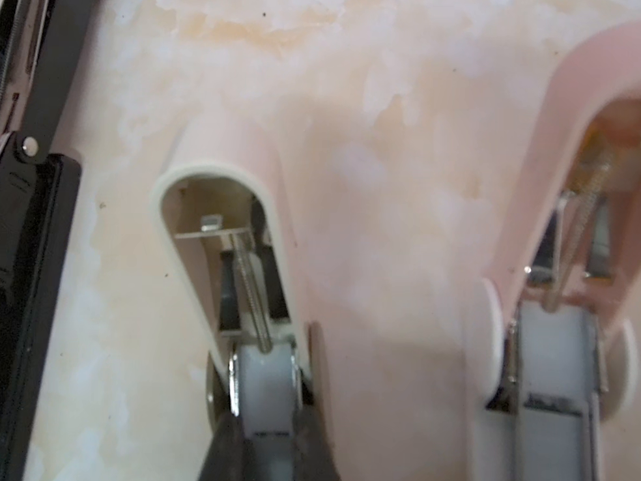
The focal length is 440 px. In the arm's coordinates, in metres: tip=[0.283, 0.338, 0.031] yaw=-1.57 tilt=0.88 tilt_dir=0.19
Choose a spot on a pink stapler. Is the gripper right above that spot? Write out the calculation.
Pink stapler: pixel (638, 112)
Where the gripper would land: (258, 437)
Error right in the picture: about 0.066 m
Error up in the picture: about 0.044 m
Picture right, in the arm's axes = (cos(yaw), sin(yaw)) = (cos(-1.57), sin(-1.57)) = (0.001, -1.000)
Picture up, in the arm's axes = (-sin(yaw), cos(yaw)) = (1.000, 0.001)
Move = error right * picture right + error up * picture up = 0.066 * (0.001, -1.000) + 0.044 * (1.000, 0.001) = (0.044, -0.066) m
New position = tip + move = (0.283, 0.338) + (0.044, -0.066) = (0.327, 0.272) m
Distance to move = sqrt(0.044^2 + (-0.066)^2) = 0.079 m
Lined up (within 0.02 m)? 0.079 >= 0.02, so no
